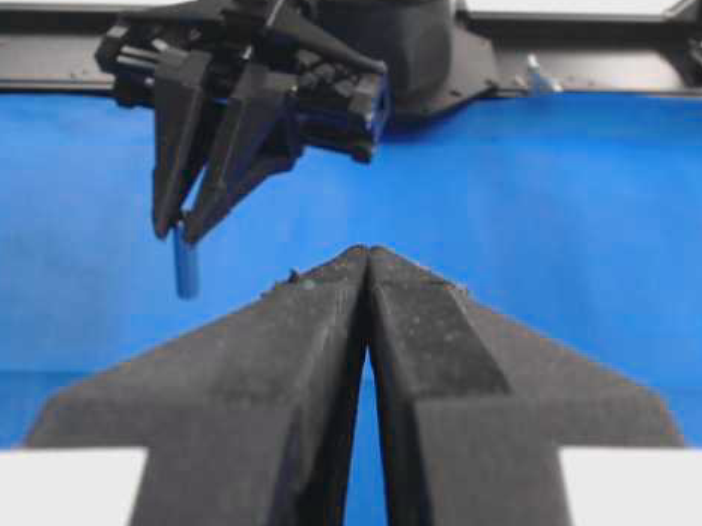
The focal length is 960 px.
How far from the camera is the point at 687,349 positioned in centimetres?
56.1

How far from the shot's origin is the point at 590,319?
1.892 ft

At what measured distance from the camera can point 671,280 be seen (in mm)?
610

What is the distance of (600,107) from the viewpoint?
2.516 feet

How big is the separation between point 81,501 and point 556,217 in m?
0.631

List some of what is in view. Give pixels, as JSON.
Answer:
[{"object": "short bluish rod", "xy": [187, 271]}]

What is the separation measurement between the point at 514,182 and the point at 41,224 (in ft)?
1.085

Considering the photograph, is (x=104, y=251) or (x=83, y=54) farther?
(x=83, y=54)

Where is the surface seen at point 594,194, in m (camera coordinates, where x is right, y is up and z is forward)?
(0.175, 0.049, 0.685)

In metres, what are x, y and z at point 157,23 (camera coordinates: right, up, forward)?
(-0.093, 0.115, 0.456)

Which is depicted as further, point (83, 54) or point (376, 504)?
point (83, 54)

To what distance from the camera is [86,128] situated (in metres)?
0.740

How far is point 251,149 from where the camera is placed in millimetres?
413

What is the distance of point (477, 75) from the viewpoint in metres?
0.791

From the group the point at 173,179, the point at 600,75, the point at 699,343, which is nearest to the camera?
the point at 173,179

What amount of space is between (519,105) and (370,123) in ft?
1.175

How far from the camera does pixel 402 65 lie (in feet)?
2.443

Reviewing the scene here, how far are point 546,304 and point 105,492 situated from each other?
55.0 centimetres
